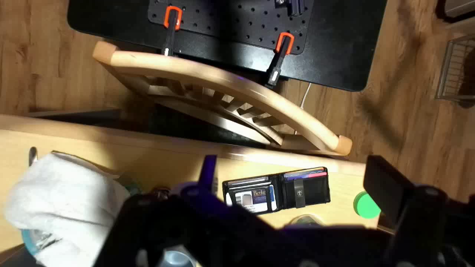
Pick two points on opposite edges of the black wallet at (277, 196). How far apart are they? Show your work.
Physical size ≈ 8.1 cm
Endpoints: (274, 174), (279, 210)
Size in the image = √((279 - 274)² + (210 - 174)²) = 36 px
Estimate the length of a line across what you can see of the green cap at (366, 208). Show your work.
Physical size ≈ 6.4 cm
Endpoints: (356, 195), (373, 217)
Size in the image = √((373 - 356)² + (217 - 195)²) = 28 px
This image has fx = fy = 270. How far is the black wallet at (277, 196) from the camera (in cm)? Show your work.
Depth = focal length × physical size / size in the image = 270 × 8.1 / 36 = 60.8 cm
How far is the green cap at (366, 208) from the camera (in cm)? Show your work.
Depth = focal length × physical size / size in the image = 270 × 6.4 / 28 = 61.7 cm
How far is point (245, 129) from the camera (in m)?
0.89
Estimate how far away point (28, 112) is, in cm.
120.9
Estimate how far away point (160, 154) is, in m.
0.55
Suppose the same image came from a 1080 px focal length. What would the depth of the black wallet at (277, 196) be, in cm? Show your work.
Depth = focal length × physical size / size in the image = 1080 × 8.1 / 36 = 243.0 cm
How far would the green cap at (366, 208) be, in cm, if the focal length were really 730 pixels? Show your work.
Depth = focal length × physical size / size in the image = 730 × 6.4 / 28 = 166.9 cm
